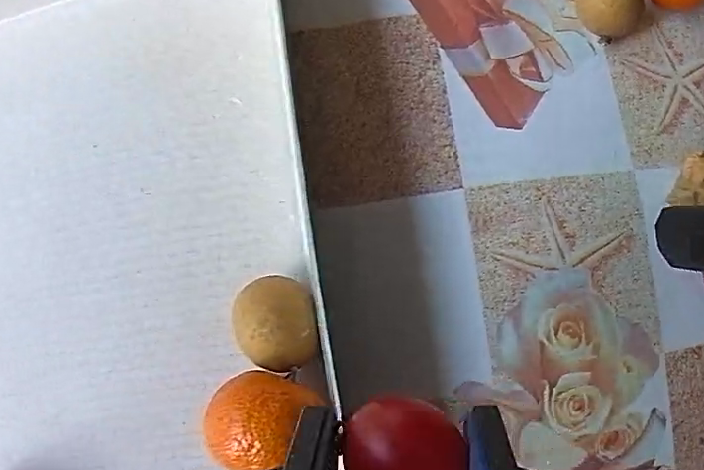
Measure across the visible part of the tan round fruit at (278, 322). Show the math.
Real size ≈ 2.4 cm
Edges: (233, 331), (314, 316)
Size in pixels = sqrt((314 - 233)^2 + (331 - 316)^2) = 82 px
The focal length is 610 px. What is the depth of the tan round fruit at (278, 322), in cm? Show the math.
Depth = focal length * real size / size in pixels = 610 * 2.4 / 82 = 17.9 cm
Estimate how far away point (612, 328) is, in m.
0.199
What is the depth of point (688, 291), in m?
0.203
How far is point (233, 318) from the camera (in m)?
0.173
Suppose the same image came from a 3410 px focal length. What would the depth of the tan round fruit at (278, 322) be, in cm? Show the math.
Depth = focal length * real size / size in pixels = 3410 * 2.4 / 82 = 99.8 cm
